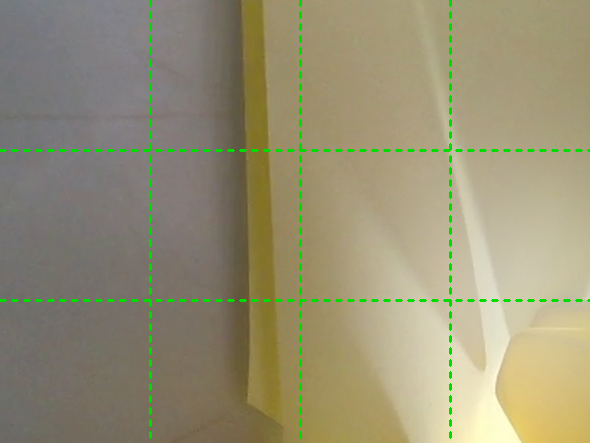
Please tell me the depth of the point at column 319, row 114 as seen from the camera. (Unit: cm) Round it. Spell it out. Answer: eight centimetres
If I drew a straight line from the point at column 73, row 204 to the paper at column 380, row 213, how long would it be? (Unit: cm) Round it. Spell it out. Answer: five centimetres
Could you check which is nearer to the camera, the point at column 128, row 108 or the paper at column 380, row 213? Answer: the point at column 128, row 108
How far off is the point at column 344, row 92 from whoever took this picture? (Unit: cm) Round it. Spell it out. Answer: nine centimetres
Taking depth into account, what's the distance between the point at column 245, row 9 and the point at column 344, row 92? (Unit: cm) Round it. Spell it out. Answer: two centimetres
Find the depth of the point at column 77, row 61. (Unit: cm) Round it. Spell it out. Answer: seven centimetres
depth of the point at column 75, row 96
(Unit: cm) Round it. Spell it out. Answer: seven centimetres
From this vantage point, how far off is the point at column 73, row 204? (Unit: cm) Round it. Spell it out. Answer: seven centimetres
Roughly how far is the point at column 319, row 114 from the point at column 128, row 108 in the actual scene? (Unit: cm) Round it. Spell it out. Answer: three centimetres
